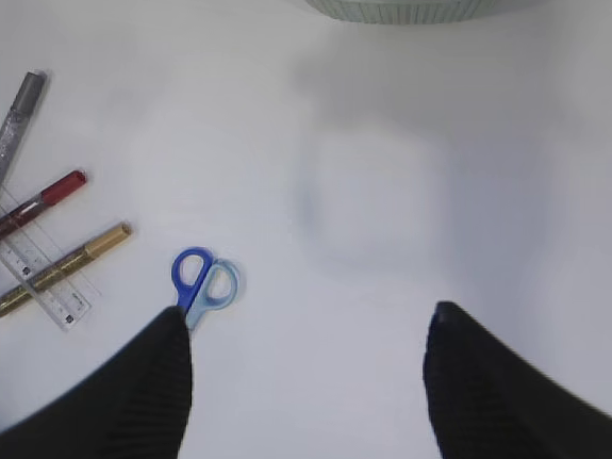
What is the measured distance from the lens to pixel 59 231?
0.411 meters

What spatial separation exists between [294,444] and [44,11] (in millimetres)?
380

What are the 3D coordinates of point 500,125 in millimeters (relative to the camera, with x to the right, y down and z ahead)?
(130, -70, 346)

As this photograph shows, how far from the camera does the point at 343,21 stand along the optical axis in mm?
363

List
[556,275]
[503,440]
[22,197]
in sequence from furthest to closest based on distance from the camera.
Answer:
[22,197]
[556,275]
[503,440]

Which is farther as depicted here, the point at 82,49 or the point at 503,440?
the point at 82,49

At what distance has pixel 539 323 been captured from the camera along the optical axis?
346 mm

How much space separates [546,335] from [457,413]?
27.8cm

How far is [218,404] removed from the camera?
0.390m

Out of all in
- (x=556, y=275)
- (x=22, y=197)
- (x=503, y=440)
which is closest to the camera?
(x=503, y=440)

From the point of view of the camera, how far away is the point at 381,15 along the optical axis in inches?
12.86

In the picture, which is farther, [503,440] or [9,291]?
[9,291]

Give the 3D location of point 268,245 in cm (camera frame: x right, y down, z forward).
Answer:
(-2.7, 1.2, 37.9)

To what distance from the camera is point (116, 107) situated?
39.9cm

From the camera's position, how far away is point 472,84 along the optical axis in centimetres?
34.9

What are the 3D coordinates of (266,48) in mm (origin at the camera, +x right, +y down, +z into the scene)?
(-29, -131, 375)

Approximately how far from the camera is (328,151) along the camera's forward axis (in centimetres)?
36.9

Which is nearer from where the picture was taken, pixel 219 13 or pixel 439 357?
pixel 439 357

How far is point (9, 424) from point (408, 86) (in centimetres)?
40.0

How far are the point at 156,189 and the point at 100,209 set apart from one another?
1.91 inches

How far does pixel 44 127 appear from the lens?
1.349 feet

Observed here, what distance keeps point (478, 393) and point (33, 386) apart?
1.373ft

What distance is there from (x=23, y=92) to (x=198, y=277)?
0.197 m
